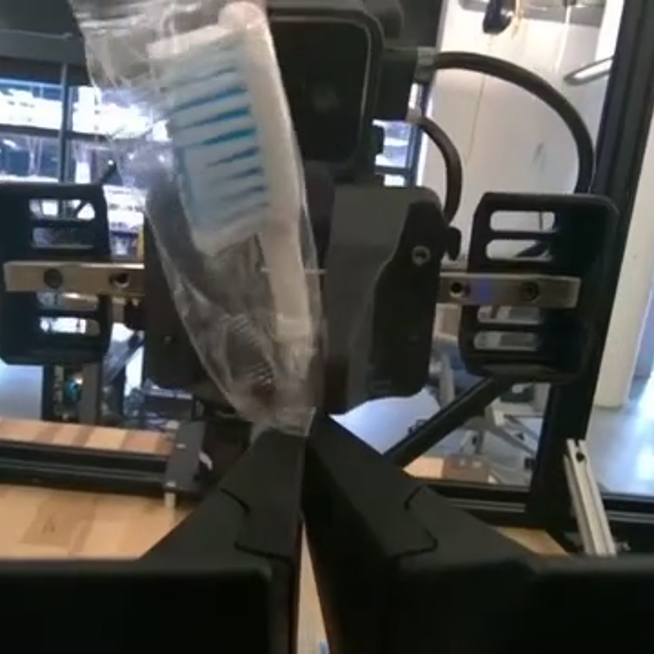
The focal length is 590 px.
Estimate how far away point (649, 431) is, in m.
3.542
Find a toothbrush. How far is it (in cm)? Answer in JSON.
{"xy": [213, 64], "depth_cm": 8.0}
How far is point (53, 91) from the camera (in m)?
4.208
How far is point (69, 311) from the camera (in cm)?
19.0
